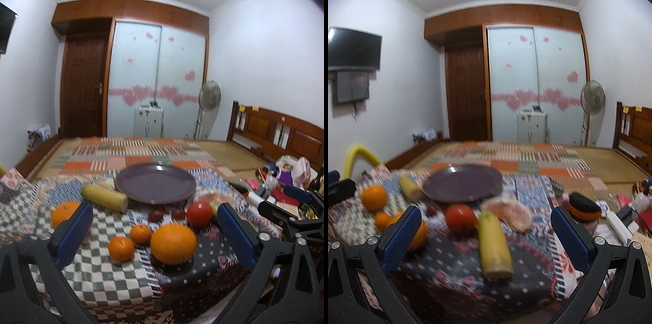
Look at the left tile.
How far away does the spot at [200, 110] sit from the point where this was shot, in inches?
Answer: 80.8 inches.
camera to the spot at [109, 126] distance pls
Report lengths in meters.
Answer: 2.146 meters.
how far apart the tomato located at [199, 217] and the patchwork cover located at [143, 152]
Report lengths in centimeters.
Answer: 92.5 centimeters.
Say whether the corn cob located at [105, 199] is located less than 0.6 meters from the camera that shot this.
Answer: Yes.
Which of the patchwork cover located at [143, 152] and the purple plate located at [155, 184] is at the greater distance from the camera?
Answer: The patchwork cover.
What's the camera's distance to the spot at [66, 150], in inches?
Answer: 40.4 inches.
